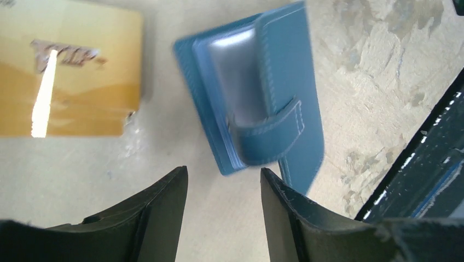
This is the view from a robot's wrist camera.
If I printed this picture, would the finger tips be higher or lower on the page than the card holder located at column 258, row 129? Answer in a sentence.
The finger tips are lower in the picture.

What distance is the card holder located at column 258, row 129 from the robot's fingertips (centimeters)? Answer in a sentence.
The gap from the gripper tips to the card holder located at column 258, row 129 is around 5.7 cm.

